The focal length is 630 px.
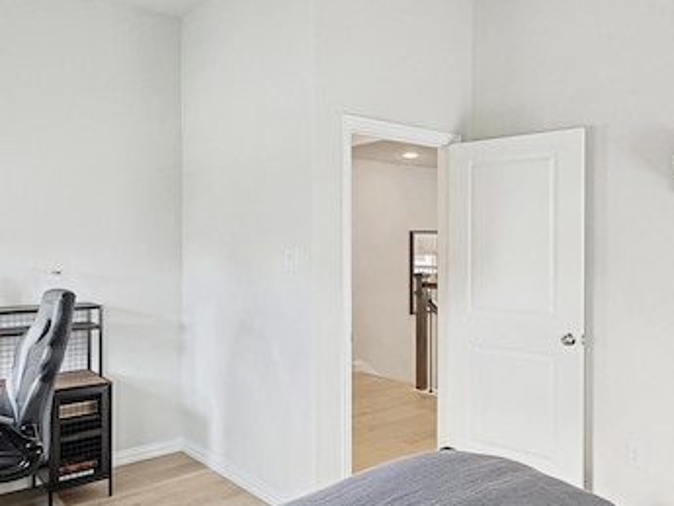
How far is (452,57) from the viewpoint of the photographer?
366 cm

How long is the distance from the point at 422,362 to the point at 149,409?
9.39 ft

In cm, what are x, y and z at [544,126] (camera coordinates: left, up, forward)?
(-113, 69, 339)

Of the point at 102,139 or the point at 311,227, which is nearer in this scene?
the point at 311,227

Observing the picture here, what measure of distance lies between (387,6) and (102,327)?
2.51 metres

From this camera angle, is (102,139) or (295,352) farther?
(102,139)

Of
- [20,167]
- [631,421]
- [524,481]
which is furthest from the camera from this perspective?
[20,167]

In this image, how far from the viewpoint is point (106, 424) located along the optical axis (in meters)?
3.47

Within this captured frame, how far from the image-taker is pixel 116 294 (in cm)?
393

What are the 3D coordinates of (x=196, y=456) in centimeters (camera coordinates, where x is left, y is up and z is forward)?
(90, -131, 404)

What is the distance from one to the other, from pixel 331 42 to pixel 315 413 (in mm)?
1861

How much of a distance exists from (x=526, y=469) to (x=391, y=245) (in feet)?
18.5

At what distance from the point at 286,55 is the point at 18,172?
1681 mm

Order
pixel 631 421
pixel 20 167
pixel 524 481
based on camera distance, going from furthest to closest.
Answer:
pixel 20 167 > pixel 631 421 > pixel 524 481

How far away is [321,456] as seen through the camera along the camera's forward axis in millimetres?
3136

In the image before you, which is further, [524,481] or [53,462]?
[53,462]

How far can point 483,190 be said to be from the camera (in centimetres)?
348

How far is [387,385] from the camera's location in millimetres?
6248

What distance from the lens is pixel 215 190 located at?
12.6 feet

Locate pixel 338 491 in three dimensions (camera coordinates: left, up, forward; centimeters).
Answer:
(-1, -62, 162)

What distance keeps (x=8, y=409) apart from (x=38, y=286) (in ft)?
3.29

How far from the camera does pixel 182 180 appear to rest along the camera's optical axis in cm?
419

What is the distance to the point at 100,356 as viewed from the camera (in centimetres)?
380
